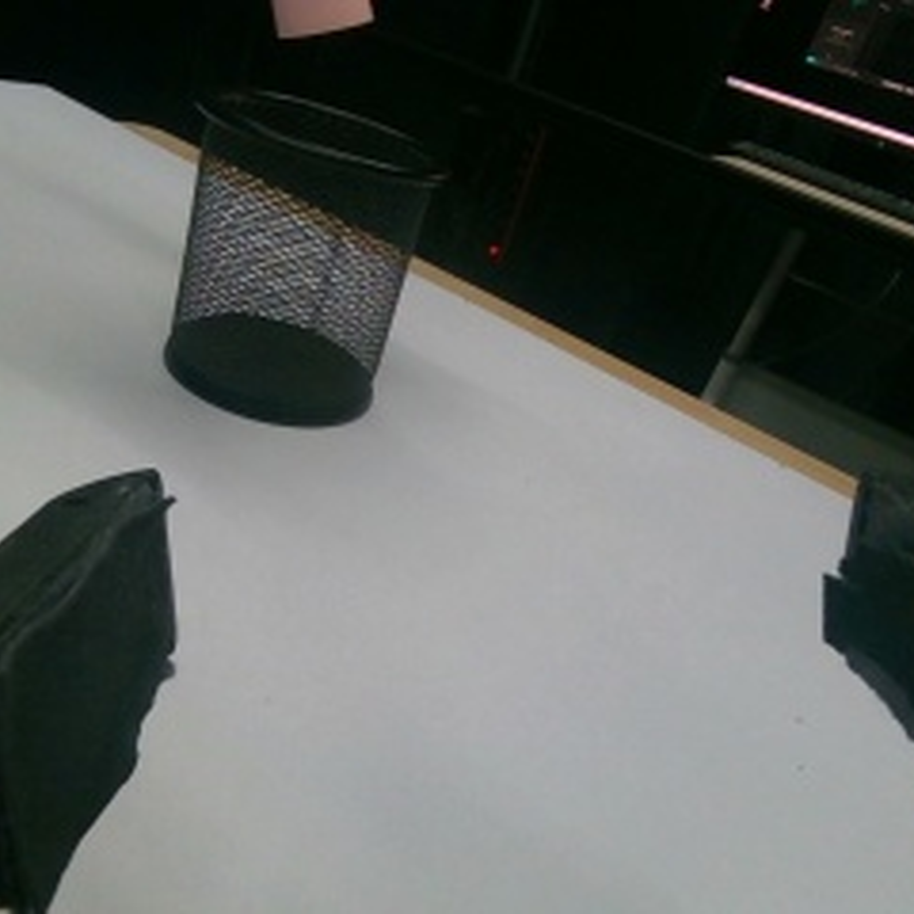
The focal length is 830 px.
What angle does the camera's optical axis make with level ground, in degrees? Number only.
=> 27
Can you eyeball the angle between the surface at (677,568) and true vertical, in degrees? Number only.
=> 90
